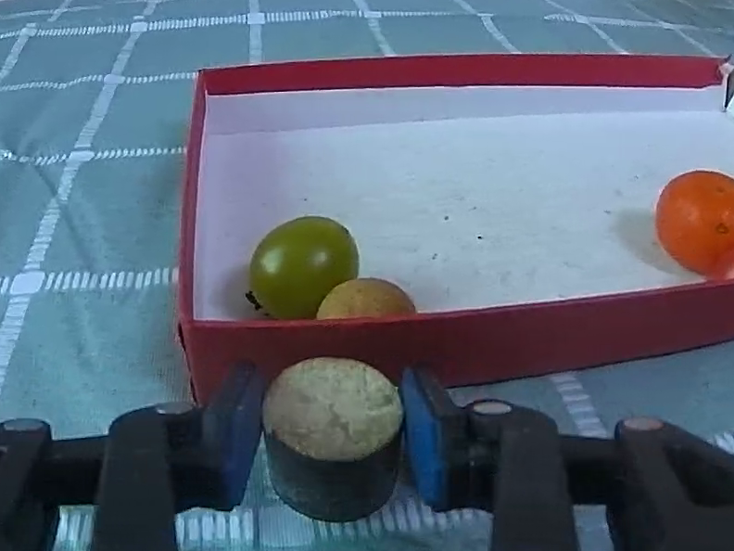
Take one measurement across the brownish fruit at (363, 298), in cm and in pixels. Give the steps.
True span ~ 2.4 cm
Edge pixels: (324, 300), (410, 297)
Span in pixels = sqrt((410 - 324)**2 + (300 - 297)**2) = 86 px
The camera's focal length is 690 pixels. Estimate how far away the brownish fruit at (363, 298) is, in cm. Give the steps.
Depth = focal length * true span / span in pixels = 690 * 2.4 / 86 = 19.3 cm
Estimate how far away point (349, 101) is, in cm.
34.2
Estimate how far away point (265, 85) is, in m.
0.334
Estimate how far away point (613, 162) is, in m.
0.318
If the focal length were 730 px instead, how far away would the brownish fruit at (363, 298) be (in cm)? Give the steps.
Depth = focal length * true span / span in pixels = 730 * 2.4 / 86 = 20.4 cm
